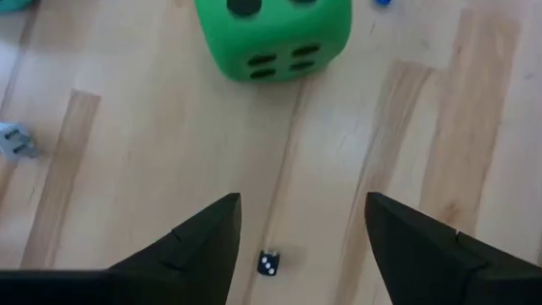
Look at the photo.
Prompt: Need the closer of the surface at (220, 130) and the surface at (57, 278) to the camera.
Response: Should be the surface at (57, 278).

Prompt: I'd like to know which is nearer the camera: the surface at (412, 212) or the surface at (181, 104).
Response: The closer one is the surface at (412, 212).

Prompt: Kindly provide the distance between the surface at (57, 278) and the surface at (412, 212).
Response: Roughly 83 millimetres.

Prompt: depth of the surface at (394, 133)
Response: It's roughly 221 millimetres from the lens.

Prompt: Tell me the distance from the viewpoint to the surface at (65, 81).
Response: Roughly 235 millimetres.

